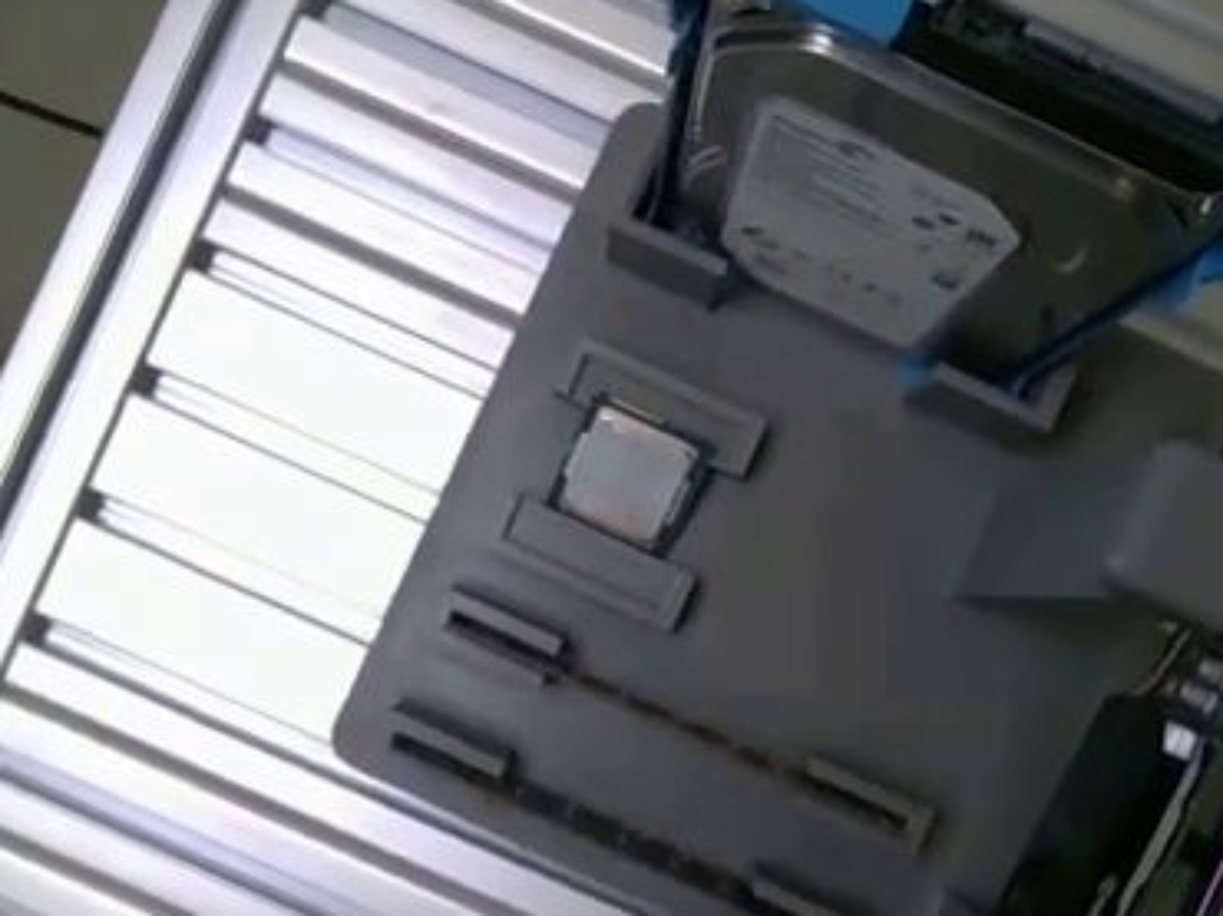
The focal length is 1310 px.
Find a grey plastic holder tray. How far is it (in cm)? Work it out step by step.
Location: (748, 722)
Edge pixels: (655, 914), (903, 380)
Size in the image = sqrt((903 - 655)^2 + (914 - 380)^2) = 589 px
True size ≈ 16.8 cm
Depth = focal length * true size / size in the image = 1310 * 16.8 / 589 = 37.4 cm
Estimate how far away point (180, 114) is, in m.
0.380
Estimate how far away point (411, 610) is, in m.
0.370
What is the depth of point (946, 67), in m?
0.226
